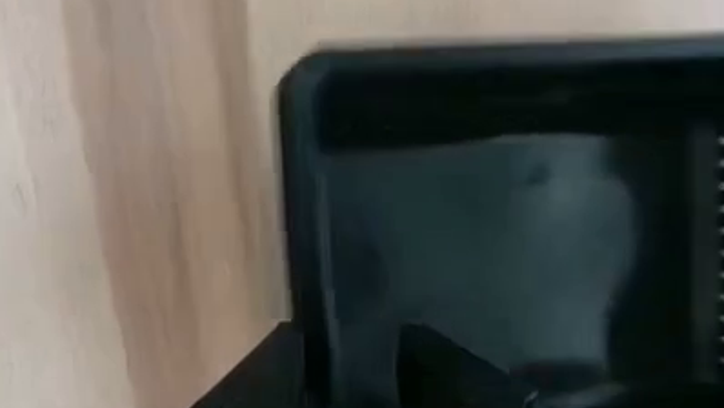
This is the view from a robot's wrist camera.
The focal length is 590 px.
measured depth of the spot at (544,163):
22 cm
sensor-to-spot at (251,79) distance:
22 cm
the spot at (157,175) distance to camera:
21 cm
